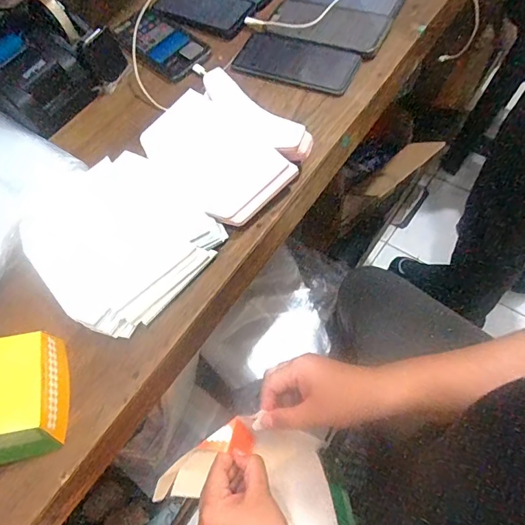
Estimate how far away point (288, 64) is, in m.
0.579
